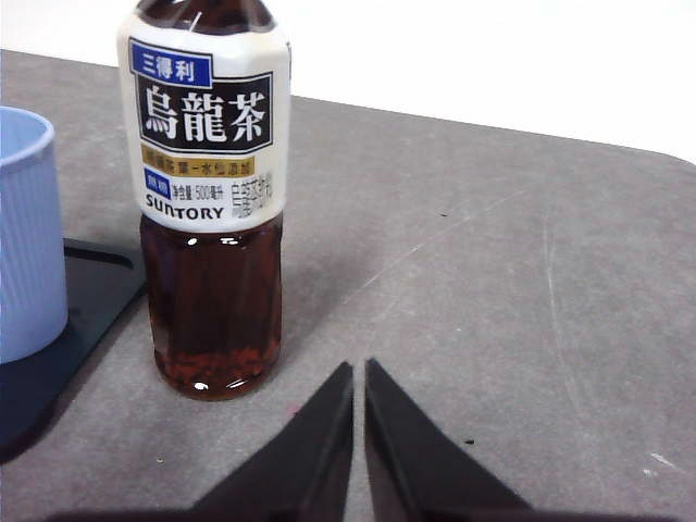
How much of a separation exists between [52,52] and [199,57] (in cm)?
65.8

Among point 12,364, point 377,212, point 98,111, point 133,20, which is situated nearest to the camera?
point 133,20

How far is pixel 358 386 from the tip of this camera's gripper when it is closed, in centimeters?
14.9

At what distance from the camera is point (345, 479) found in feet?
0.339

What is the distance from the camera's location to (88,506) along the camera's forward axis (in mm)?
197

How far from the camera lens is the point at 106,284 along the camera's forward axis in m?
0.301

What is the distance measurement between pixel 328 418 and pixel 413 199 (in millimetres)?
384

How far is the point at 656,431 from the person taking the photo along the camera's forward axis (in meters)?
0.269

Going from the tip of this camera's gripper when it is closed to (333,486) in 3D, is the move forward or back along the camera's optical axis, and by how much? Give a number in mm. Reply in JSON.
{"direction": "back", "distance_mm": 35}

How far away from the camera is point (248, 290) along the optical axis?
0.218m

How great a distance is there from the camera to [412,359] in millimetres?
290

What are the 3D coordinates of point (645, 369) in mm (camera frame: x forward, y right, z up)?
(309, 181, -69)

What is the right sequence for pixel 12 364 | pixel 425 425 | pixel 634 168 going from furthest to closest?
1. pixel 634 168
2. pixel 12 364
3. pixel 425 425

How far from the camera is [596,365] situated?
0.306m

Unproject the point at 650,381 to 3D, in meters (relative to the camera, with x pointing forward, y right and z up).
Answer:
(0.301, 0.180, -0.074)

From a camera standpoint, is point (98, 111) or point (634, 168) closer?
point (98, 111)

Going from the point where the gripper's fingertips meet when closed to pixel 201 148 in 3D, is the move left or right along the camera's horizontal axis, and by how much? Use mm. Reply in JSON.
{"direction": "left", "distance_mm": 55}

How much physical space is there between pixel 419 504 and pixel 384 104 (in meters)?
0.646

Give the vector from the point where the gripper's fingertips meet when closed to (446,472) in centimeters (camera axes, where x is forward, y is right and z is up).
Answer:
(-4.9, 1.2, -0.2)

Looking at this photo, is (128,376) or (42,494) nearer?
(42,494)

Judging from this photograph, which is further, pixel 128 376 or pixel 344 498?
pixel 128 376

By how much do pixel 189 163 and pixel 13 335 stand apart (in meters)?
0.140

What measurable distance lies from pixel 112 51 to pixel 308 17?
0.270m

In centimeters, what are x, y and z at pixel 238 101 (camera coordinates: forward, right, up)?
(16.8, -4.0, 5.4)

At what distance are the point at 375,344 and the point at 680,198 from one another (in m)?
0.448

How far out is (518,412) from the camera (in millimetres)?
267

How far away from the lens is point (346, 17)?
61.2 cm
